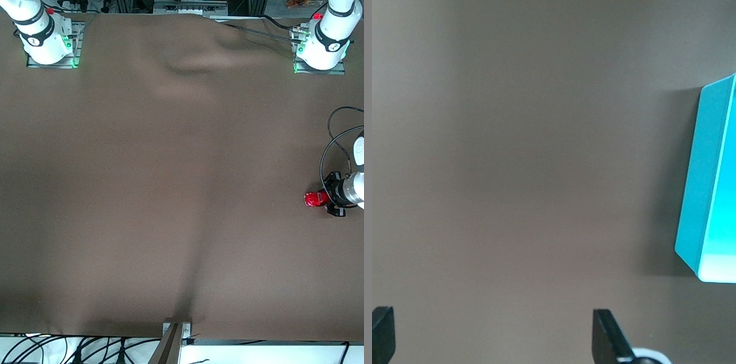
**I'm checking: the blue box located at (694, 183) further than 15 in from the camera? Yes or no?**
yes

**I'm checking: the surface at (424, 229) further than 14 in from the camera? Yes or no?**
yes

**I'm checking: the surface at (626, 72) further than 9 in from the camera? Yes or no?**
yes

